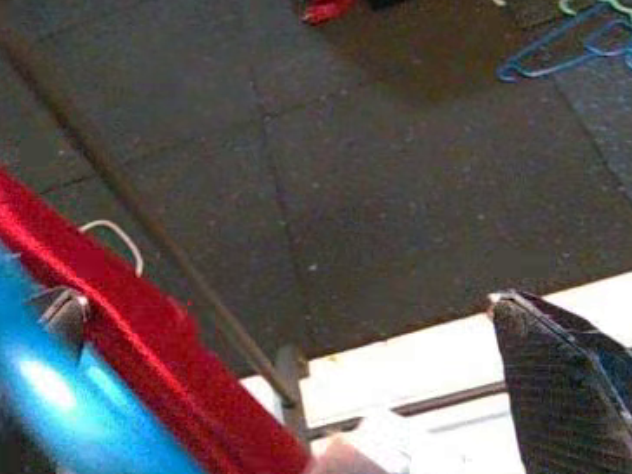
1. I want to know how far the spot at <565, 433> is from the camera. Use centimeters. Round it.
Approx. 9 cm.
2. Does the spot at <384, 330> lie beyond 200 cm of the camera? (yes/no)
No.
3. For this image, determine the depth of the spot at <563, 37>. Use centimeters. Round it.
Approx. 118 cm.
4. Tell me how far into the scene the spot at <565, 391> sits, measured from the camera. Use centimeters. Round it.
Approx. 9 cm.
5. Nearer to camera: the spot at <535, 99>, or the spot at <554, 424>?
The spot at <554, 424>.
6. depth of the spot at <624, 167>
Use centimeters. Round it.
Approx. 104 cm.
7. Checking: how far is the spot at <563, 37> from the spot at <565, 391>, in centimeters? Round it.
Approx. 120 cm.
